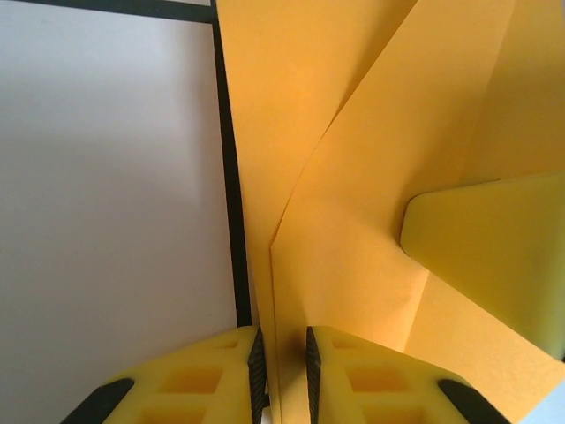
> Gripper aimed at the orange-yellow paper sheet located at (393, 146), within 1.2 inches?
no
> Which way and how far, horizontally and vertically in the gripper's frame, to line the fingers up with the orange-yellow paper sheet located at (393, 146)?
1.2 inches right, 1.8 inches up
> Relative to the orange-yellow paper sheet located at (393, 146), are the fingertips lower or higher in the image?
lower
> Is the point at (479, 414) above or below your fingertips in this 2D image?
below
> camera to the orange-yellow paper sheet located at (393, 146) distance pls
3.9 inches
